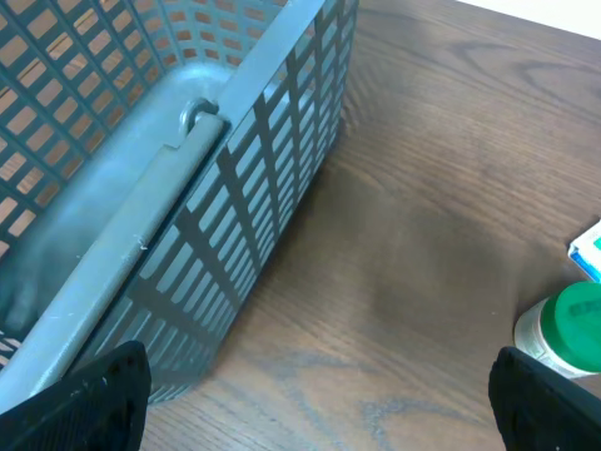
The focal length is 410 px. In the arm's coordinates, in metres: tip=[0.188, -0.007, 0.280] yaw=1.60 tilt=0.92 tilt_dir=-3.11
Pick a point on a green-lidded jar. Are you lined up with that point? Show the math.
Green-lidded jar: at (581, 332)
Spot straight below the gripper: (321, 412)
Offset right in the image ≈ 0.194 m
Offset up in the image ≈ 0.051 m
Image right, in the arm's axes = (cos(yaw), sin(yaw)) = (cos(1.60), sin(1.60)) = (-0.029, 1.000)
Image up, in the arm's axes = (-sin(yaw), cos(yaw)) = (-1.000, -0.029)
Move = offset right · image right + offset up · image up = 0.194 · (-0.029, 1.000) + 0.051 · (-1.000, -0.029) = (-0.057, 0.193) m
Goal = tip + move = (0.188, -0.007) + (-0.057, 0.193) = (0.131, 0.186) m
Distance to move = √((-0.057)² + 0.193²) = 0.201 m
Lined up (within 0.02 m)? 0.201 ≥ 0.02, so no
